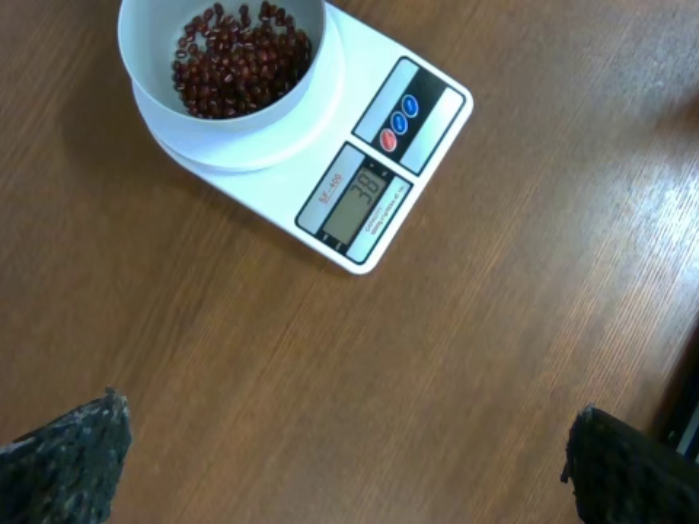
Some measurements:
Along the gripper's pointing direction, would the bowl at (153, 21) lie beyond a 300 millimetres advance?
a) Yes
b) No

b)

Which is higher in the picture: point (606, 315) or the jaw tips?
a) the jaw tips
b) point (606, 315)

b)

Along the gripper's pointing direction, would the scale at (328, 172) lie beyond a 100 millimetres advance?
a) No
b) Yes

b)

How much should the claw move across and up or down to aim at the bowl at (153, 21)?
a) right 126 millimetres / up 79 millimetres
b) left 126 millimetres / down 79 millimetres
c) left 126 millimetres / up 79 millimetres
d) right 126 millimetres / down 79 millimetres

c)

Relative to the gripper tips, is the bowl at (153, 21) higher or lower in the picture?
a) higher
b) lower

a)

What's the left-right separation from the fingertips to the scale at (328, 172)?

Left 19 millimetres

